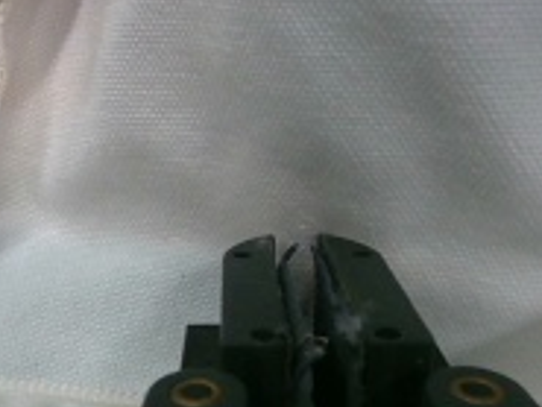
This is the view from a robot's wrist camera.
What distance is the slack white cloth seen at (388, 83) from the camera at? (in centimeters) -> 12.5
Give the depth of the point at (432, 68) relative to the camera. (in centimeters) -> 12.2
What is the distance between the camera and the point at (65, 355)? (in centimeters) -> 14.3
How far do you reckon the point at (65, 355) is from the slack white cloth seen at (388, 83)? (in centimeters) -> 9.2
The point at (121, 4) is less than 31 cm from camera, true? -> Yes
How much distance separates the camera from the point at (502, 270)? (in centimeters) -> 14.2
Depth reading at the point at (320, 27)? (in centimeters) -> 12.3
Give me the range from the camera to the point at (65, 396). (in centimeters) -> 13.5
